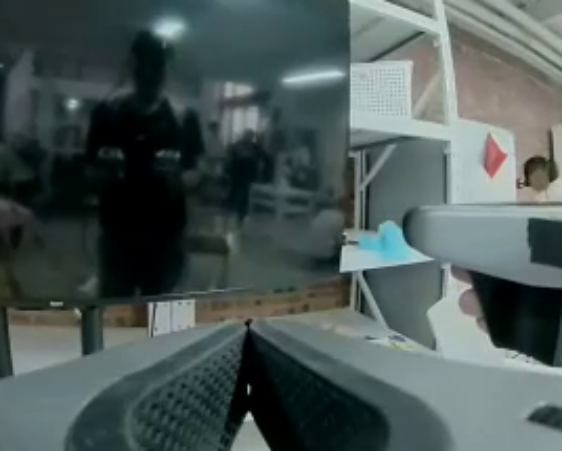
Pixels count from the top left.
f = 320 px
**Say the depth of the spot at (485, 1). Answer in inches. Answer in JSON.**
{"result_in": 60.7}

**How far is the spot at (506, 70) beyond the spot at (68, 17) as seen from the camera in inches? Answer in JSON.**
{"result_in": 73.4}

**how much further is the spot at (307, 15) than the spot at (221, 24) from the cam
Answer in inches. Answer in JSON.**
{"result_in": 3.6}

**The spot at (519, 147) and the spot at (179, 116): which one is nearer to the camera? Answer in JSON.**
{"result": "spot at (179, 116)"}

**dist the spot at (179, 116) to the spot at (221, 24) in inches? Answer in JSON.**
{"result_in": 7.8}

